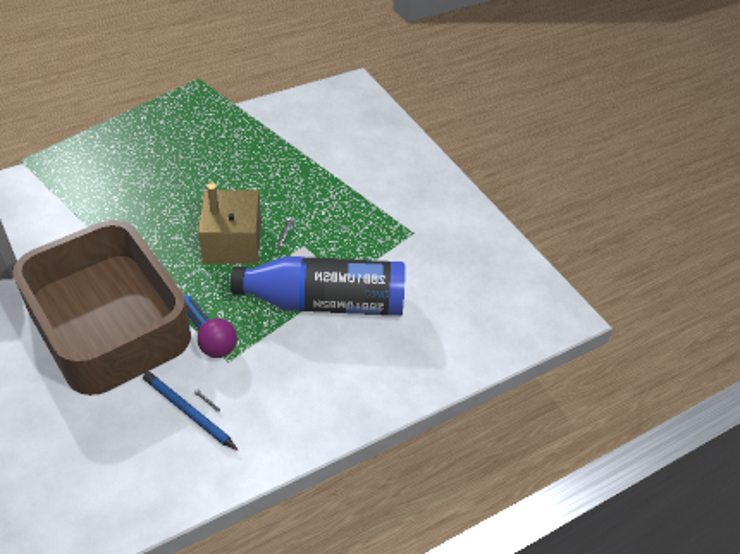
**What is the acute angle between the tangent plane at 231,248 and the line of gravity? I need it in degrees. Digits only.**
0

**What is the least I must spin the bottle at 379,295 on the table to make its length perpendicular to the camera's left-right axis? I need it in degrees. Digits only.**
89

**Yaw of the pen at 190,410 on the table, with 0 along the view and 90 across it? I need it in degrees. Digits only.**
54

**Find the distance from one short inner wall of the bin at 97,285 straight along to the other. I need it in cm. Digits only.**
14.8

